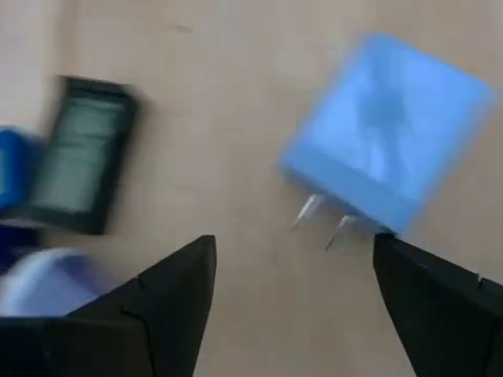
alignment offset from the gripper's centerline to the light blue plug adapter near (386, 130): Right 2.9 centimeters; up 3.6 centimeters
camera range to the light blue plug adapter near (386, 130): 10.8 centimeters
